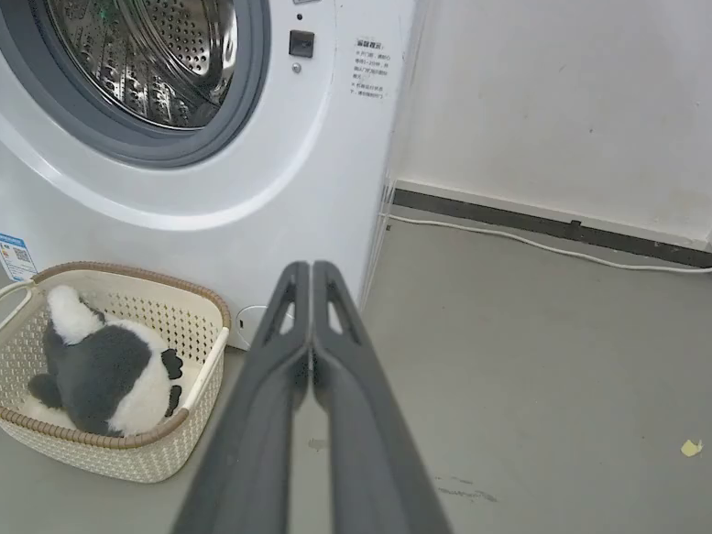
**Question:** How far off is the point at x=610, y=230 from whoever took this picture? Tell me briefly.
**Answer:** Around 101.3 cm.

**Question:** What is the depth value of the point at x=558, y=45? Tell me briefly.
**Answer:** Approximately 81.3 cm.

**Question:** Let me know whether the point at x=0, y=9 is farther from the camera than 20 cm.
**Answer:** Yes.

